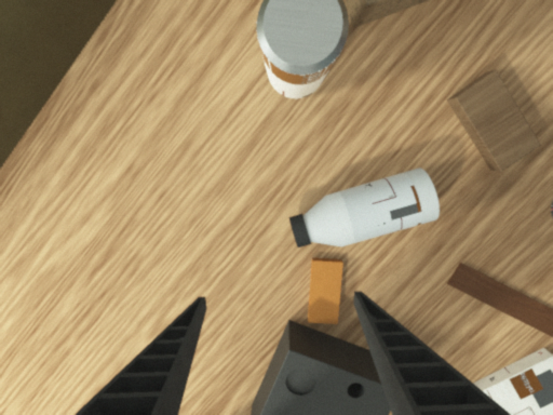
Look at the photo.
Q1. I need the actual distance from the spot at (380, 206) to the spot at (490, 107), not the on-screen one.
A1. 135 millimetres

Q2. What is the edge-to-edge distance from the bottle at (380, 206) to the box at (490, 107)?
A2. 60 millimetres

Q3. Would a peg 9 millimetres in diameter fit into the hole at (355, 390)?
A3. yep

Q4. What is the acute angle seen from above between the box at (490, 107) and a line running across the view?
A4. 54 degrees

